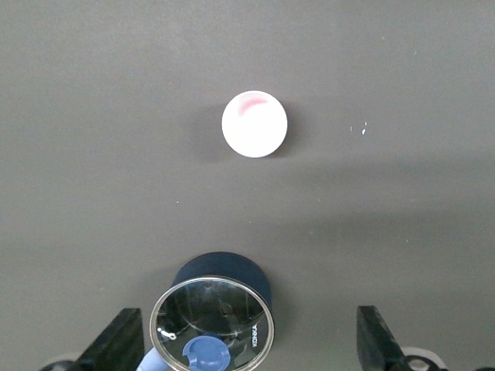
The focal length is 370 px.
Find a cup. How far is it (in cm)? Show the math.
Position in the image: (255, 123)
Edge pixels: (231, 100), (278, 148)
Span in pixels = sqrt((278 - 231)^2 + (148 - 100)^2) = 67 px
Real span: about 7.8 cm
Distance from the camera = focal length * real span / span in pixels = 370 * 7.8 / 67 = 43.1 cm
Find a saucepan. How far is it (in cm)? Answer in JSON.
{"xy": [216, 287], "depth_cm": 51.4}
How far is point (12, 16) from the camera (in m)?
0.467
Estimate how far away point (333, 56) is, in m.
0.483
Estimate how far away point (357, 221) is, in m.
0.551
